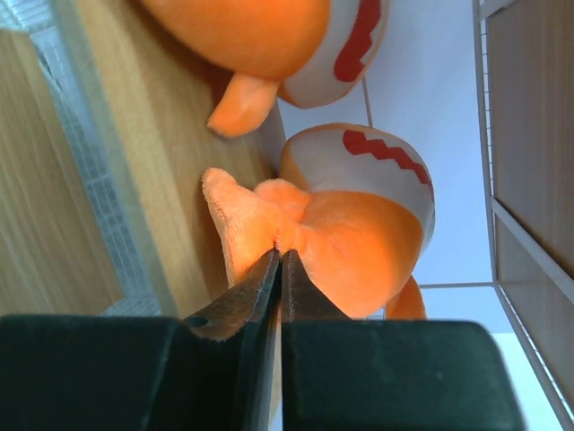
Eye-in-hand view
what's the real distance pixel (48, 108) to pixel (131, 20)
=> 28 centimetres.
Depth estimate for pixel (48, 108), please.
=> 35 centimetres.
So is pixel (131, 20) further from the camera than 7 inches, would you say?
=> No.
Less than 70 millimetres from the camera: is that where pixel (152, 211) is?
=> No.
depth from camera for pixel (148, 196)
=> 13 centimetres.
